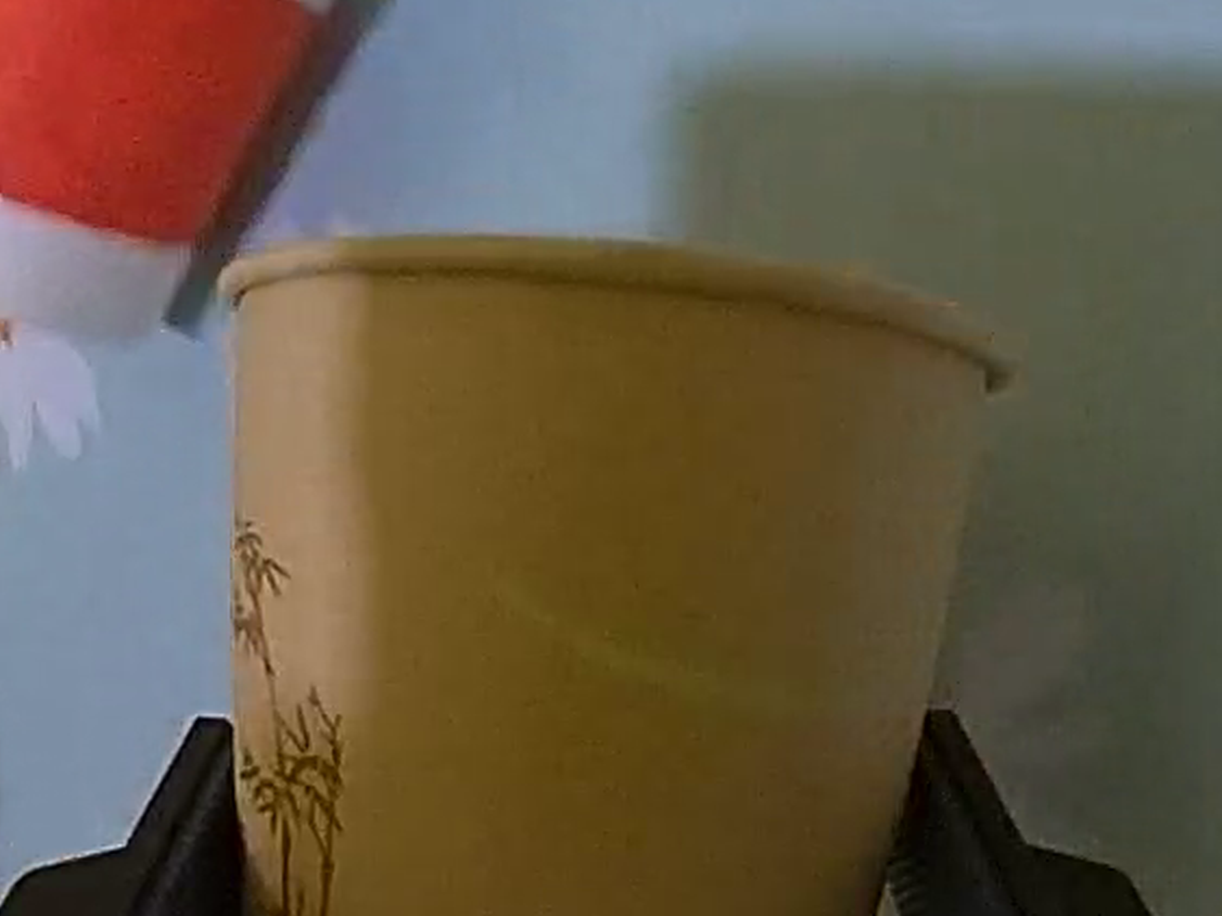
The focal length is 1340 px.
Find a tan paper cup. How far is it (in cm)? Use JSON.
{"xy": [580, 778], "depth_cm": 8.6}
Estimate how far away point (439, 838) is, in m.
0.088
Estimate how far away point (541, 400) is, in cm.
8.4
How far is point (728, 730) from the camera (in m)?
0.088
